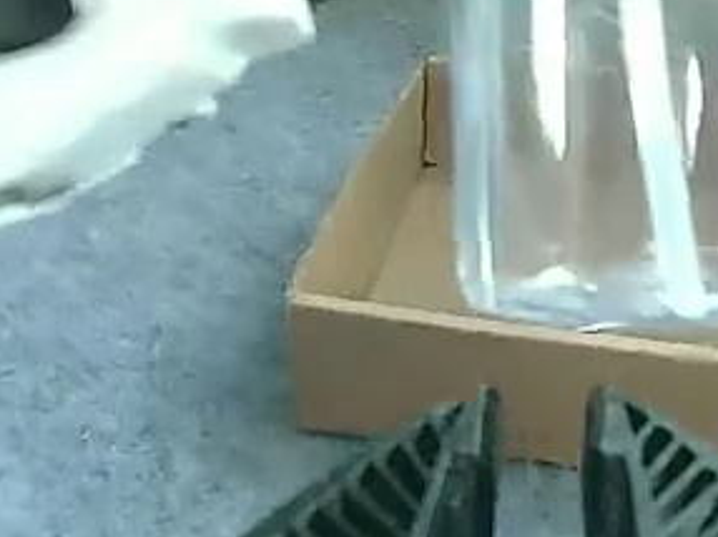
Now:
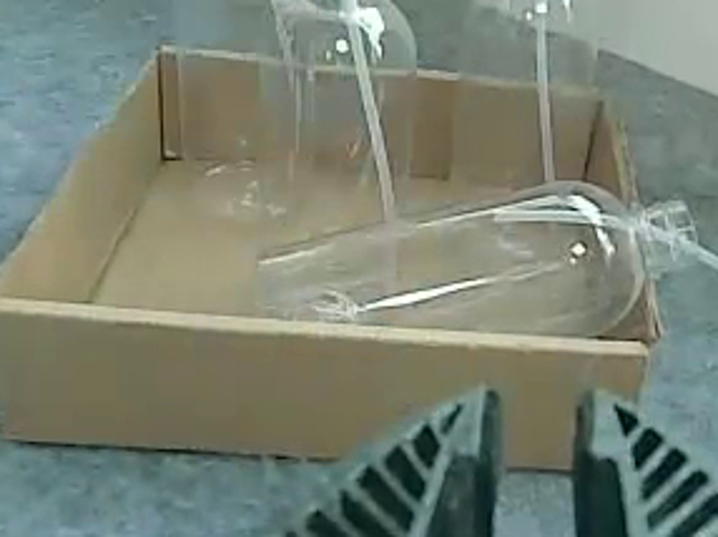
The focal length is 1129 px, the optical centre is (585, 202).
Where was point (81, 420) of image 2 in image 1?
[364, 412]
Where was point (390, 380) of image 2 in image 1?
[655, 395]
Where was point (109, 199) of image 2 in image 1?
[381, 202]
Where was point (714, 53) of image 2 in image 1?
out of view
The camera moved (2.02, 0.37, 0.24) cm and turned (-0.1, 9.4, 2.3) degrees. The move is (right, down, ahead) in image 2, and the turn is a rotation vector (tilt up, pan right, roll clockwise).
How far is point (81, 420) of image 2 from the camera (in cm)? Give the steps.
Same point in image 1: (364, 412)
Lens distortion: small
Without the rotation = (364, 412) rotated by (0.1, -9.4, -2.3) degrees = (173, 433)
Parallax in x = 173 - 81 = 92 px
Pixels from centre = 173 - 585 = -412 px
Depth = (focal length * move right - pixels from centre * move ahead) / parallax = (1129 * 2.02 - (-412) * 0.24) / 92 = (2280.58 - (-98.88)) / 92 = 2379.46 / 92 = 25.9 cm
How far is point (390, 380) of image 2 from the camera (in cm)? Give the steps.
Same point in image 1: (655, 395)
Lens distortion: small
Without the rotation = (655, 395) rotated by (0.1, -9.4, -2.3) degrees = (477, 394)
Parallax in x = 477 - 390 = 87 px
Pixels from centre = 477 - 585 = -108 px
Depth = (focal length * move right - pixels from centre * move ahead) / parallax = (1129 * 2.02 - (-108) * 0.24) / 87 = (2280.58 - (-25.92)) / 87 = 2306.5 / 87 = 26.5 cm
